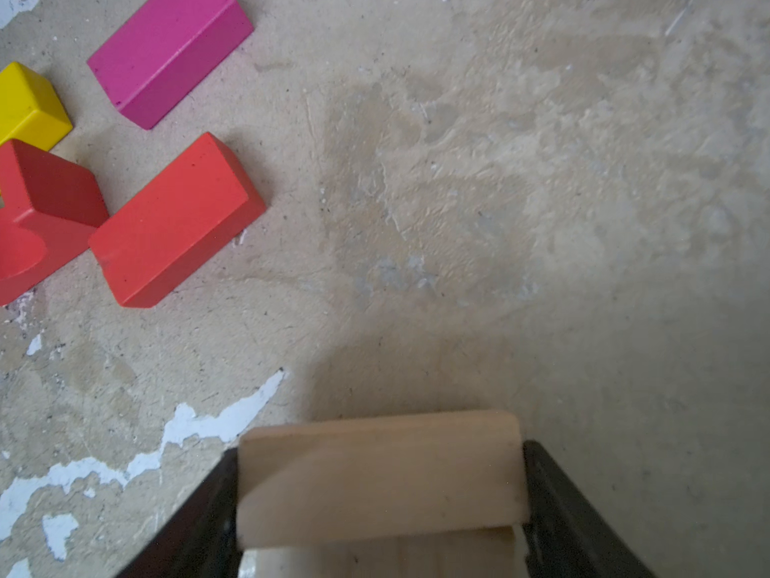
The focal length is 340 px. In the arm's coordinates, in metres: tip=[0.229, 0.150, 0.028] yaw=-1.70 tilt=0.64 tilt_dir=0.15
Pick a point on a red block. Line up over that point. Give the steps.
Red block: pixel (200, 200)
Where the gripper would land: (370, 469)
Gap right in the image ≈ -0.062 m
Gap up in the image ≈ 0.079 m
Image right, in the arm's axes = (cos(yaw), sin(yaw)) = (cos(-1.70), sin(-1.70)) = (-0.129, -0.992)
Image up, in the arm's axes = (-sin(yaw), cos(yaw)) = (0.992, -0.129)
Move = gap right × image right + gap up × image up = -0.062 × (-0.129, -0.992) + 0.079 × (0.992, -0.129) = (0.086, 0.051) m
Goal = tip + move = (0.229, 0.150) + (0.086, 0.051) = (0.315, 0.201) m
Length of the move = √(0.086² + 0.051²) = 0.100 m
Lined up already (within 0.02 m)? 0.100 ≥ 0.02, so no
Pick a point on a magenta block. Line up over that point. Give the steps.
Magenta block: pixel (190, 25)
Where the gripper would land: (370, 469)
Gap right in the image ≈ -0.070 m
Gap up in the image ≈ 0.143 m
Image right, in the arm's axes = (cos(yaw), sin(yaw)) = (cos(-1.70), sin(-1.70)) = (-0.129, -0.992)
Image up, in the arm's axes = (-sin(yaw), cos(yaw)) = (0.992, -0.129)
Move = gap right × image right + gap up × image up = -0.070 × (-0.129, -0.992) + 0.143 × (0.992, -0.129) = (0.151, 0.051) m
Goal = tip + move = (0.229, 0.150) + (0.151, 0.051) = (0.380, 0.201) m
Length of the move = √(0.151² + 0.051²) = 0.159 m
Lined up already (within 0.02 m)? 0.159 ≥ 0.02, so no
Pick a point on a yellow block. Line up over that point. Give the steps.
Yellow block: pixel (16, 109)
Where the gripper would land: (370, 469)
Gap right in the image ≈ -0.150 m
Gap up in the image ≈ 0.121 m
Image right, in the arm's axes = (cos(yaw), sin(yaw)) = (cos(-1.70), sin(-1.70)) = (-0.129, -0.992)
Image up, in the arm's axes = (-sin(yaw), cos(yaw)) = (0.992, -0.129)
Move = gap right × image right + gap up × image up = -0.150 × (-0.129, -0.992) + 0.121 × (0.992, -0.129) = (0.139, 0.133) m
Goal = tip + move = (0.229, 0.150) + (0.139, 0.133) = (0.368, 0.283) m
Length of the move = √(0.139² + 0.133²) = 0.192 m
Lined up already (within 0.02 m)? 0.192 ≥ 0.02, so no
